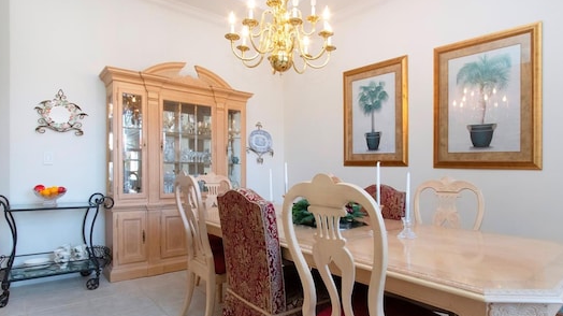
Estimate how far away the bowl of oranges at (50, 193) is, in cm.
306.9
